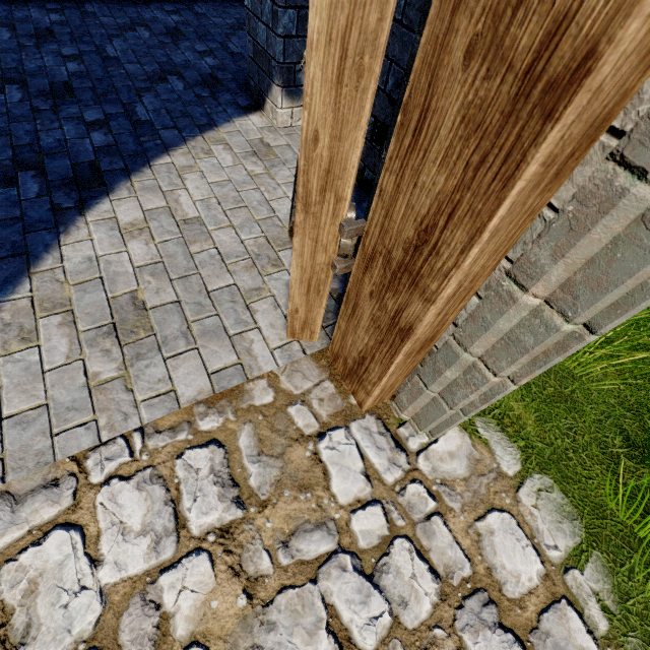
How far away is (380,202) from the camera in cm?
109

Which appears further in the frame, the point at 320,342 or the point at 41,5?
the point at 41,5

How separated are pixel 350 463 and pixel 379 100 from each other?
254cm

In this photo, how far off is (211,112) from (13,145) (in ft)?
5.68

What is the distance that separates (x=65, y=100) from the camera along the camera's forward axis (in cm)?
316

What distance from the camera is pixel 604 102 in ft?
1.91

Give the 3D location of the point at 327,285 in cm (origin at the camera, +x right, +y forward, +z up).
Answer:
(1, 156, 19)

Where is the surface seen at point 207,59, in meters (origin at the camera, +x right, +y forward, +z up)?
(-1.48, 4.10, 3.35)

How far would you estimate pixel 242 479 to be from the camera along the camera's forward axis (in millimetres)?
1584

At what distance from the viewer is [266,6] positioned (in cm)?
279

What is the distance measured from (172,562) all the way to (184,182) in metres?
2.63

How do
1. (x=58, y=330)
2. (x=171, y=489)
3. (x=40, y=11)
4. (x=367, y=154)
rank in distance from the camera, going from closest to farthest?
(x=171, y=489), (x=58, y=330), (x=367, y=154), (x=40, y=11)

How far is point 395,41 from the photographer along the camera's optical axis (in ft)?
7.03

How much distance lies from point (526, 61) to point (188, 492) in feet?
6.13

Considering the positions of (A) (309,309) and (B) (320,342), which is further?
(B) (320,342)

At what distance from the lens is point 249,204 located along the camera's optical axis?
8.79 feet

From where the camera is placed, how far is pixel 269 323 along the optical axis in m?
2.07

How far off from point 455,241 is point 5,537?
2063 mm

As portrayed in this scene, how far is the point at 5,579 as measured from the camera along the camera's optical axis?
1279 millimetres

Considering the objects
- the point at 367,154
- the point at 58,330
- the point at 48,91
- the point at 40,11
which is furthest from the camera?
the point at 40,11

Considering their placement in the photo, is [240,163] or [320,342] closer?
[320,342]

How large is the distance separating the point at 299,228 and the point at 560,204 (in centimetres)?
84

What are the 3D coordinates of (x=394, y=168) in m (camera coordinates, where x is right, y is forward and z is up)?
(0.21, 0.97, 0.47)
